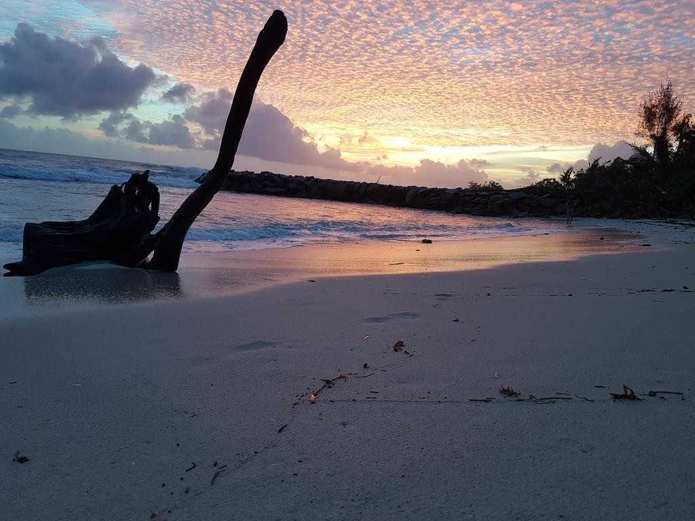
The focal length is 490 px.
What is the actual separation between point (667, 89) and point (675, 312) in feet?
125

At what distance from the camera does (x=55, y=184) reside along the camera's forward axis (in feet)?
73.6

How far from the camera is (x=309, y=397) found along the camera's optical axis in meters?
2.21

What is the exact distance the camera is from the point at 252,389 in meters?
2.30

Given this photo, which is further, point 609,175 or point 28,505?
point 609,175

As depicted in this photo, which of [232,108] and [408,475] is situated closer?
[408,475]

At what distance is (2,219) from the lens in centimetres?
983

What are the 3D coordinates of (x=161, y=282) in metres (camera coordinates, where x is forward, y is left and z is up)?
(5.54, 2.08, -0.25)

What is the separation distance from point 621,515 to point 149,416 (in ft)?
5.57

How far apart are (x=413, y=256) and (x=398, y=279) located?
11.3 ft

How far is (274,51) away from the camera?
569 centimetres

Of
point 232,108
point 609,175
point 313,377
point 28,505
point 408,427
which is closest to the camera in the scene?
point 28,505

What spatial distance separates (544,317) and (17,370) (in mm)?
3438

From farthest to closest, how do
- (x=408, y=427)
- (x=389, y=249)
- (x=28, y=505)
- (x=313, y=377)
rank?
1. (x=389, y=249)
2. (x=313, y=377)
3. (x=408, y=427)
4. (x=28, y=505)

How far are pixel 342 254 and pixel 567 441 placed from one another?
7649mm

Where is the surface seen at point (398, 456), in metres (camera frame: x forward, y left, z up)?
(1.69, -0.18, -0.67)

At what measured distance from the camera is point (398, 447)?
1755 mm

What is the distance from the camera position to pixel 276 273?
6543mm

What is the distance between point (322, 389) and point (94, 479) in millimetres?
999

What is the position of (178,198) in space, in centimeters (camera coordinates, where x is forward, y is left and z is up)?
(2242, 764, 281)

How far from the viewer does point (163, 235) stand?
6418 mm

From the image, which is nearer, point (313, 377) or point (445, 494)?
point (445, 494)

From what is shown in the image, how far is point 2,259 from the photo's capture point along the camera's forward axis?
672 centimetres
